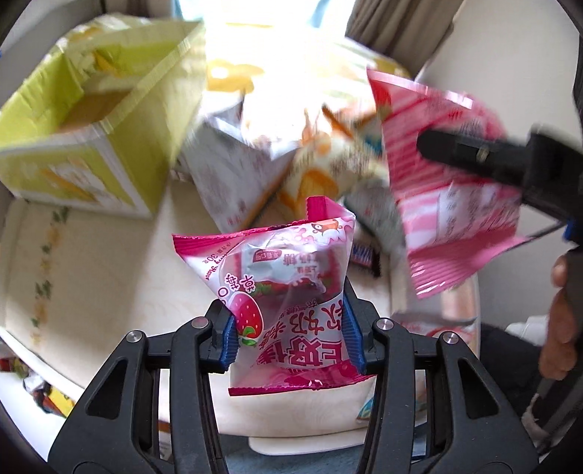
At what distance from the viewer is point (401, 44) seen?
2.683 ft

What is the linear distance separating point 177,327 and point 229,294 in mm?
126

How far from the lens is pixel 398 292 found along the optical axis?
0.227 metres

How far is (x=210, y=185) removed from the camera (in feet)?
0.563

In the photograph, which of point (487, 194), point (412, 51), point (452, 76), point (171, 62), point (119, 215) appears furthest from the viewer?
point (412, 51)

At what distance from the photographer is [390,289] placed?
229 millimetres

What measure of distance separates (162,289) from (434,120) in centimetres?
23.4

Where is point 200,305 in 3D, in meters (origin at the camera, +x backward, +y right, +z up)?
(-0.184, -0.080, -0.060)

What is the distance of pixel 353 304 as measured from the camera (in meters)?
0.093

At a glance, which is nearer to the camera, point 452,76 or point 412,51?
point 452,76

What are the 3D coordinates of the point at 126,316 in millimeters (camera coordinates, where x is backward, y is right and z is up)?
(-162, -152, -76)

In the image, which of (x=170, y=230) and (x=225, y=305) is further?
(x=170, y=230)

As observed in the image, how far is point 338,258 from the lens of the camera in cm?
9.7

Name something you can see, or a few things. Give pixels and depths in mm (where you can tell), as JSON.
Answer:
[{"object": "small pink strawberry candy bag", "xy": [278, 267], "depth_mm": 91}, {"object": "cream table", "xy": [107, 274], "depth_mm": 169}, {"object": "open yellow-green cardboard box", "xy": [107, 118]}]

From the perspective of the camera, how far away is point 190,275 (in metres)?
0.191

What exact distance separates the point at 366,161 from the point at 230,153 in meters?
0.114

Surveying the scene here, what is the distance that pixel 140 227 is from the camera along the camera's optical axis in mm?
193
